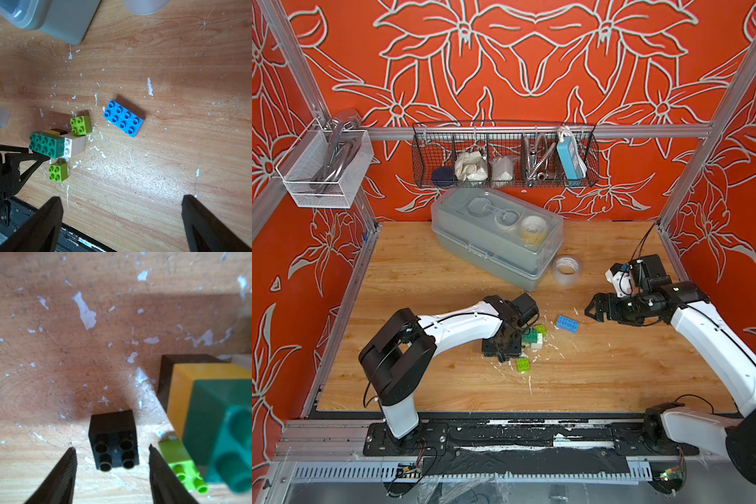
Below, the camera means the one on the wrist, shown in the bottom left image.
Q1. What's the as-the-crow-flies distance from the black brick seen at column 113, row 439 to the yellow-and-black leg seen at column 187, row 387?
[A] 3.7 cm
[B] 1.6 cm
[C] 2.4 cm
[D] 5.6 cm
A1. D

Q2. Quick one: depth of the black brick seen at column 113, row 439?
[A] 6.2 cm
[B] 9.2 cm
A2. B

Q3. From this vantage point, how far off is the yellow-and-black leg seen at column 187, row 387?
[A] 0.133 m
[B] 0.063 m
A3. B

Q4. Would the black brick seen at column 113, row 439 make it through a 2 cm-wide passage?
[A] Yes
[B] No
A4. B

